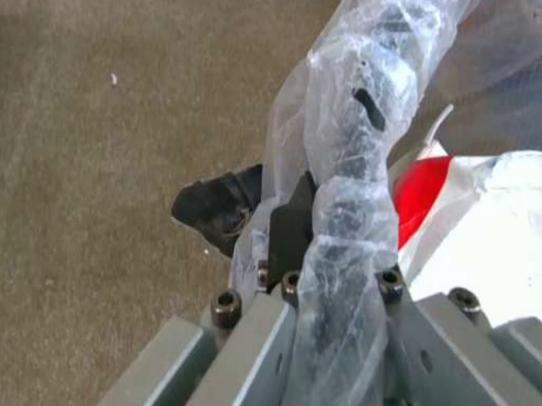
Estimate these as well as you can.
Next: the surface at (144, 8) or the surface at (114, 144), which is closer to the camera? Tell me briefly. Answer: I'd say the surface at (114, 144).
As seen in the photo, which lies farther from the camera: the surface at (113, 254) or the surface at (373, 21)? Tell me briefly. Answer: The surface at (113, 254).
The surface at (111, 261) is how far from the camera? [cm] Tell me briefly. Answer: About 38.1 cm.
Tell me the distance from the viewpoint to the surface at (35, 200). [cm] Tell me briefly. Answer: 39.8 cm from the camera.
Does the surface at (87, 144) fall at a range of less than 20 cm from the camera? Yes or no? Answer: no
